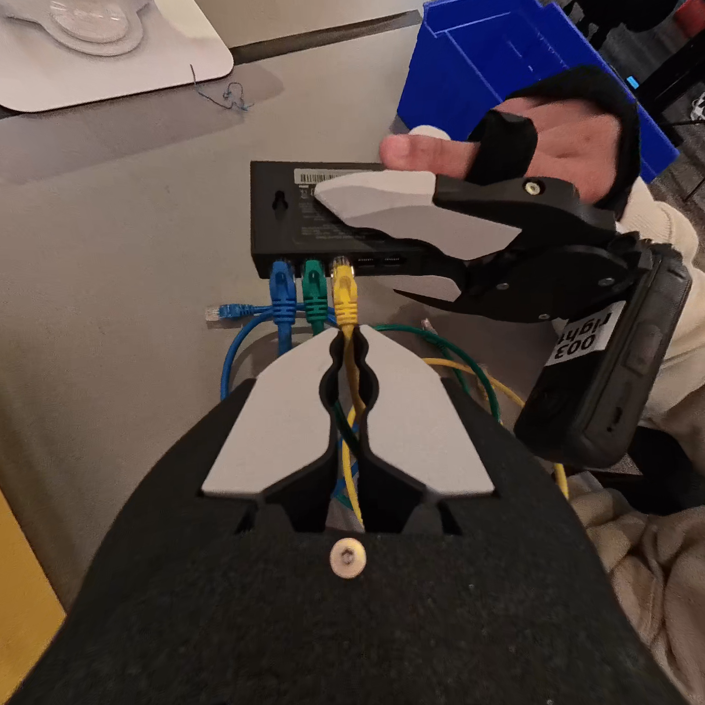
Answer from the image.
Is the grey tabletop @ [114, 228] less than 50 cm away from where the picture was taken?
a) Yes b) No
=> a) Yes
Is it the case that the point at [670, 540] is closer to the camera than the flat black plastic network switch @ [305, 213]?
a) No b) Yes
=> a) No
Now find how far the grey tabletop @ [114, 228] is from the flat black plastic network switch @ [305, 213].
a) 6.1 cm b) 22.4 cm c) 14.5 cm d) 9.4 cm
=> b) 22.4 cm
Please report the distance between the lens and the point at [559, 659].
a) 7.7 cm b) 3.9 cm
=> b) 3.9 cm
